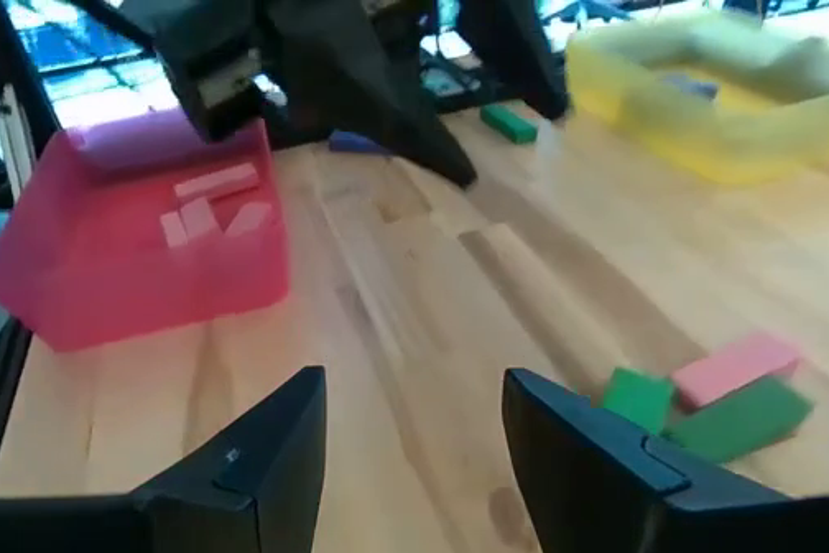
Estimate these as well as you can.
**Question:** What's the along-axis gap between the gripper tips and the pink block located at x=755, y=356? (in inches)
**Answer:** 6.3 in

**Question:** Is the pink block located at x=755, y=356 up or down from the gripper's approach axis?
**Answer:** down

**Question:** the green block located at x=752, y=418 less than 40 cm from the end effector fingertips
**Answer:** yes

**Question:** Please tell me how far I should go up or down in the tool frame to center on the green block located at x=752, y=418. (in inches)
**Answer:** 3.6 in down

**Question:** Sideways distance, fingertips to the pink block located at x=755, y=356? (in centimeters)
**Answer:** 19.4 cm right

